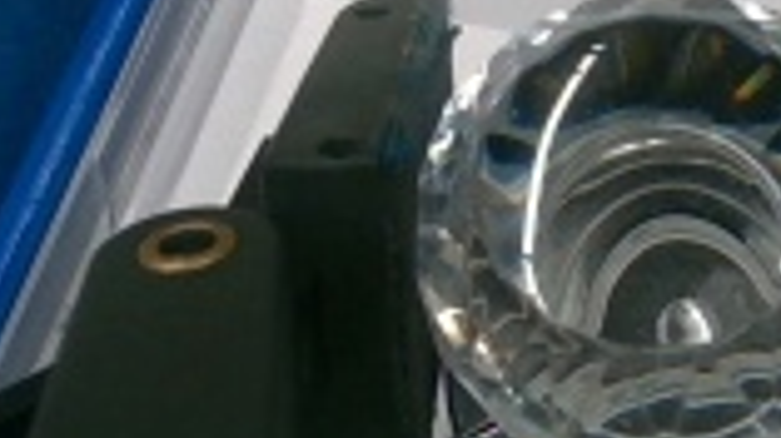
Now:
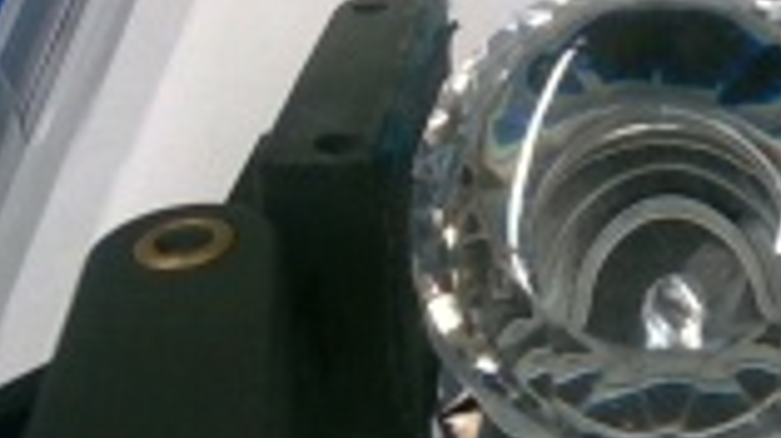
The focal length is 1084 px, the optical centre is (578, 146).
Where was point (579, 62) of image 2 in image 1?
moved
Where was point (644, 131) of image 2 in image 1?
moved
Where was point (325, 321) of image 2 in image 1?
on the gripper
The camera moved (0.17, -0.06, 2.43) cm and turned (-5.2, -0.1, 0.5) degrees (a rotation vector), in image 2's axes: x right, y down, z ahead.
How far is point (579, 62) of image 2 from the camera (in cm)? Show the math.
Match in image 1: it moved, so can't triangulate
Depth ≈ 9.9 cm
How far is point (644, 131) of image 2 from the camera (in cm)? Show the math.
Match in image 1: it moved, so can't triangulate
Depth ≈ 9.9 cm
